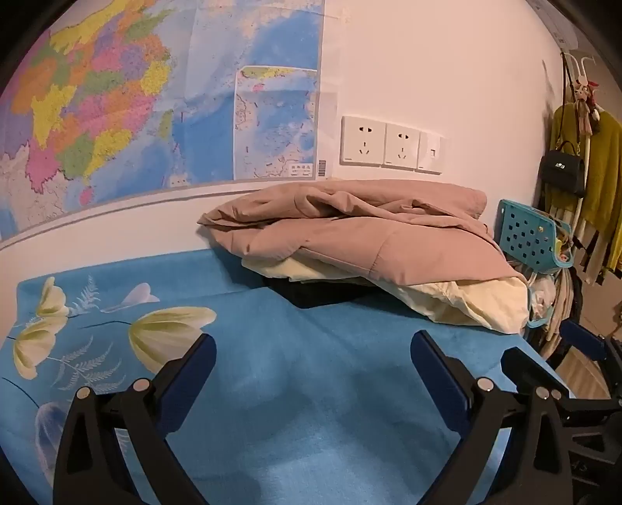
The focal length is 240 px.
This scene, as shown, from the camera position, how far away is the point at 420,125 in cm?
39.6

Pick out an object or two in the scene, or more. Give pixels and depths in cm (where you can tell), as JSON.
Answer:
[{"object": "wall map", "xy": [117, 101]}, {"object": "black handbag", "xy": [563, 169]}, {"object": "bright blue bedspread", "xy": [311, 388], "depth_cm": 22.5}]

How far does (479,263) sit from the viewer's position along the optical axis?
27.2 centimetres

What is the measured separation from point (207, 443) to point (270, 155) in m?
0.392

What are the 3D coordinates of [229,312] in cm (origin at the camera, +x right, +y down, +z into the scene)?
(-11.4, 6.4, 32.0)

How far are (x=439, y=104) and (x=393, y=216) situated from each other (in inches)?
13.75

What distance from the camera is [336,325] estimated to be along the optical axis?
309 millimetres

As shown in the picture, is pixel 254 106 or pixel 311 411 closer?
pixel 311 411

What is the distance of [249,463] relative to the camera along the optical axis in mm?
150

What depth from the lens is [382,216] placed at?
0.294 meters

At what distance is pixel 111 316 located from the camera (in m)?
0.275

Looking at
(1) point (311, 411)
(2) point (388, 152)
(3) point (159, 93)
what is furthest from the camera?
(2) point (388, 152)

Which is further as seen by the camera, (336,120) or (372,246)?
(336,120)

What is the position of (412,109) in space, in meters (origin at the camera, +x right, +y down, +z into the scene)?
(0.204, -0.316, 0.377)

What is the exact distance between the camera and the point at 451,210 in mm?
354

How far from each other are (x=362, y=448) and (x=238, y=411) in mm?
121

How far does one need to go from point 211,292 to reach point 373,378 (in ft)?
0.987

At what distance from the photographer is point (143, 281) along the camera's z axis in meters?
0.360
